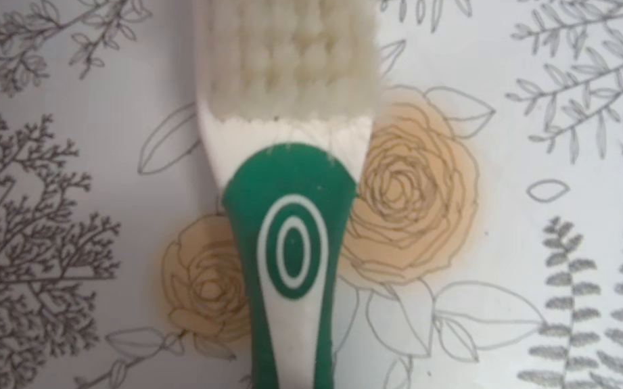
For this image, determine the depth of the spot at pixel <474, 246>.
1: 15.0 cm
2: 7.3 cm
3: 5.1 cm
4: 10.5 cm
4
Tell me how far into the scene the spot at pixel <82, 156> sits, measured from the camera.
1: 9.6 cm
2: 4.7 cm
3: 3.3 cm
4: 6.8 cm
1
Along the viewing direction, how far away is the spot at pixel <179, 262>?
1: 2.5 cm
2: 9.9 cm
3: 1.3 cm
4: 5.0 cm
2
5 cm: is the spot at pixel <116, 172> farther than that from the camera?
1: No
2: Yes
2
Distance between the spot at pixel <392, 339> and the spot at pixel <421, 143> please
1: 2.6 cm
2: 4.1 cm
2
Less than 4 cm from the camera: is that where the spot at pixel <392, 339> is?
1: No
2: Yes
1
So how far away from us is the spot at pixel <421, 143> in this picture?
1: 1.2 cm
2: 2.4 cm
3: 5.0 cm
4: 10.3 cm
4
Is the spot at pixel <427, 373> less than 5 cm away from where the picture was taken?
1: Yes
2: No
2
